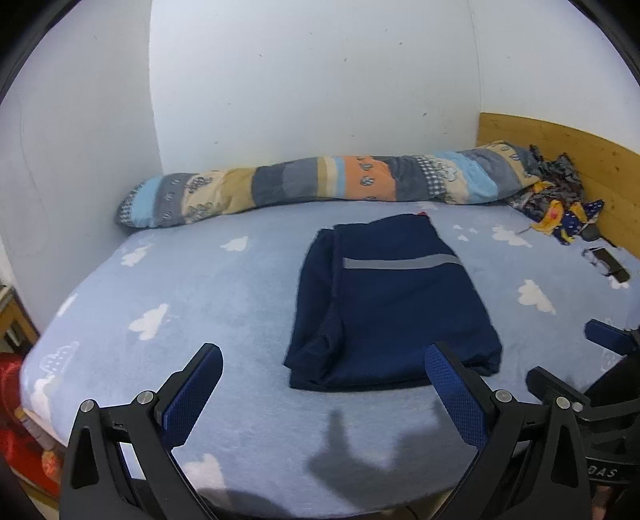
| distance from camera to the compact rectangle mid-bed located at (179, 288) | 491 millimetres. |
